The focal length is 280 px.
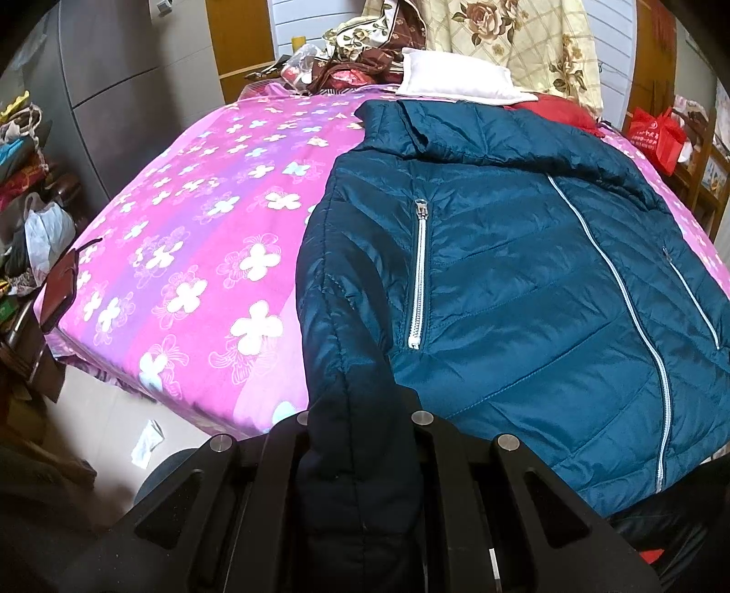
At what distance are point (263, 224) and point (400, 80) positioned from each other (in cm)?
90.1

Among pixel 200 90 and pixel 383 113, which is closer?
pixel 383 113

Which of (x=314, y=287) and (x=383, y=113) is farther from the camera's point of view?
(x=383, y=113)

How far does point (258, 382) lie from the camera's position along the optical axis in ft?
0.526

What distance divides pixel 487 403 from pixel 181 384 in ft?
0.629

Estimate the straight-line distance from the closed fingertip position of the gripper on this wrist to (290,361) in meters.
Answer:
0.058

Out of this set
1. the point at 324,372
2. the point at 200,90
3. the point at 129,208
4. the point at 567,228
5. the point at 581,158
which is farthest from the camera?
the point at 200,90

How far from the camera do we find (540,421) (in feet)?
0.357

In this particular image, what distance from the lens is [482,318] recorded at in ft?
0.490

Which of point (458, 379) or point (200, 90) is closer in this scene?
point (458, 379)

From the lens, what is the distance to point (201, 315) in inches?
7.62

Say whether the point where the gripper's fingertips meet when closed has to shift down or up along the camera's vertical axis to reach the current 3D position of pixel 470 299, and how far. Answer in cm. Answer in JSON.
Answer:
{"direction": "up", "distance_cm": 3.5}

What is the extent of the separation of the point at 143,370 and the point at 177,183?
0.350 m

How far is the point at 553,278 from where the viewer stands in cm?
16.1

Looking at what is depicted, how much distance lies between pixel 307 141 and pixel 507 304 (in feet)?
1.329

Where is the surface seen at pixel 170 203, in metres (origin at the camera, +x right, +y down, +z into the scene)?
(-0.278, -0.140, 0.323)

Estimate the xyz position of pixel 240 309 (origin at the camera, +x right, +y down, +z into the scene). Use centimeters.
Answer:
(-9.0, 0.7, 19.5)

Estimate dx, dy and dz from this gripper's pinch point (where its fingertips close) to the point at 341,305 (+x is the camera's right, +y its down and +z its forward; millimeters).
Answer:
(-8, -32, -10)

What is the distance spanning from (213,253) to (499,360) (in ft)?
0.822

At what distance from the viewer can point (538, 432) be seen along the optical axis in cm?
10.7

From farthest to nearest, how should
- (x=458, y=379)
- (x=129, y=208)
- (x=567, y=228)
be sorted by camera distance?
(x=129, y=208), (x=567, y=228), (x=458, y=379)

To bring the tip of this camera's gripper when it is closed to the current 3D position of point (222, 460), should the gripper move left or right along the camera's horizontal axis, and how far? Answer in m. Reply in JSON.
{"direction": "left", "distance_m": 0.035}

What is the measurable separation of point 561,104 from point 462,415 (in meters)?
0.971

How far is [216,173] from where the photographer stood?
14.35 inches

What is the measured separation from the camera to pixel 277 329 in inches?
7.22

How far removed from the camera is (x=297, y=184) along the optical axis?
12.00 inches

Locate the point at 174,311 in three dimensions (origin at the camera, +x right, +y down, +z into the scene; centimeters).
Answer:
(-15.7, 1.0, 19.8)
